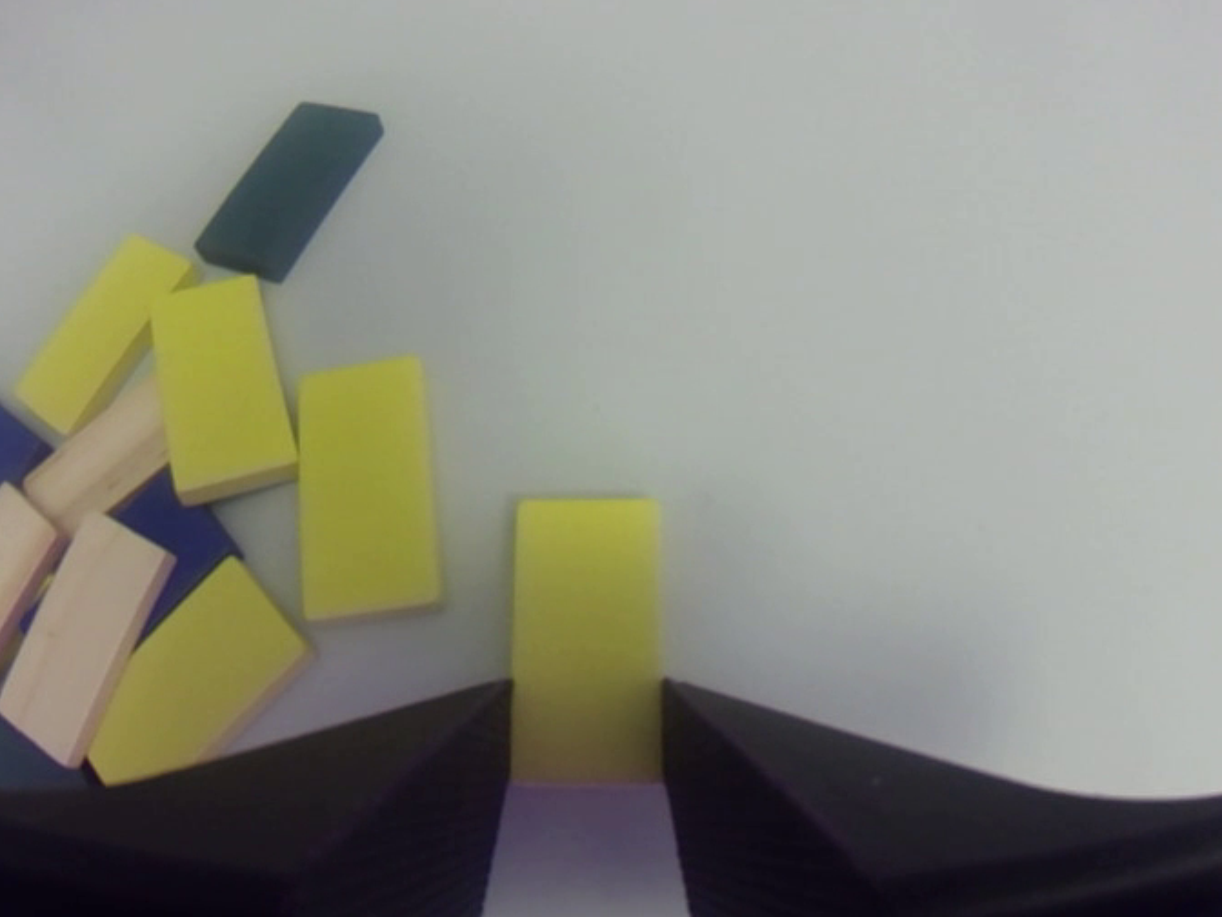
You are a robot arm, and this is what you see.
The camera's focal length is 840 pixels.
Question: Grasp planning: width of the yellow brick at (584,663) (cm)?
Answer: around 2.2 cm

Question: Along the viewing direction, how far away is the yellow brick at (584,663) (cm)?
Answer: around 12.2 cm

Question: I'd like the real length of the yellow brick at (584,663), please. [cm]
Answer: around 4.1 cm

